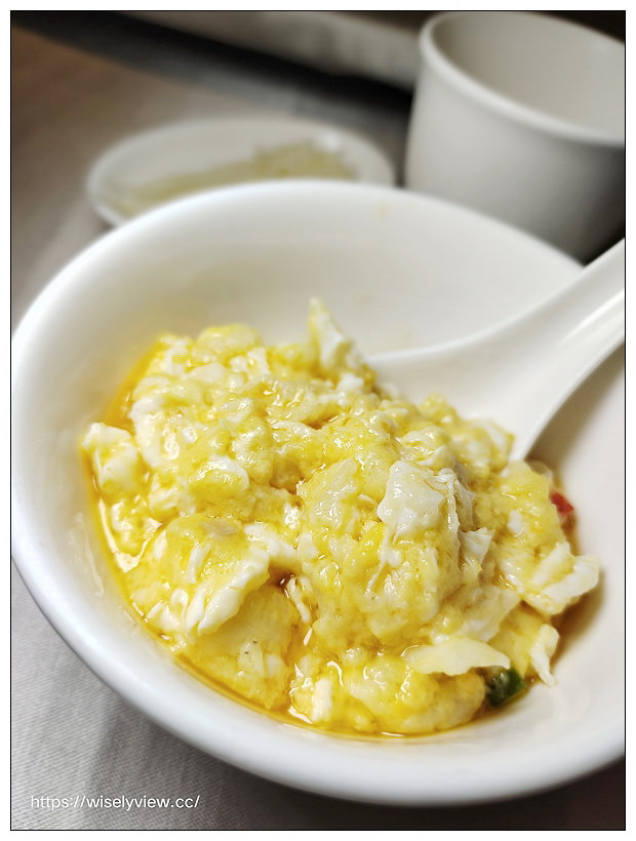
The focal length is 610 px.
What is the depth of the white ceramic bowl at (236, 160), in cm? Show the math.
Edge pixels: (84, 187), (376, 145)
Actual size ≈ 10.0 cm
Apparent size = √((376 - 84)² + (187 - 145)²) = 295 px
Distance = focal length × actual size / apparent size = 610 × 10.0 / 295 = 20.7 cm
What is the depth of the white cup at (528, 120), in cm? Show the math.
Edge pixels: (570, 22), (570, 256)
Actual size ≈ 7.4 cm
Apparent size = 256 - 22 = 234 px
Distance = focal length × actual size / apparent size = 610 × 7.4 / 234 = 19.3 cm
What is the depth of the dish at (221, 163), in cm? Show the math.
Edge pixels: (85, 186), (374, 143)
Actual size ≈ 9.9 cm
Apparent size = √((374 - 85)² + (186 - 143)²) = 292 px
Distance = focal length × actual size / apparent size = 610 × 9.9 / 292 = 20.7 cm
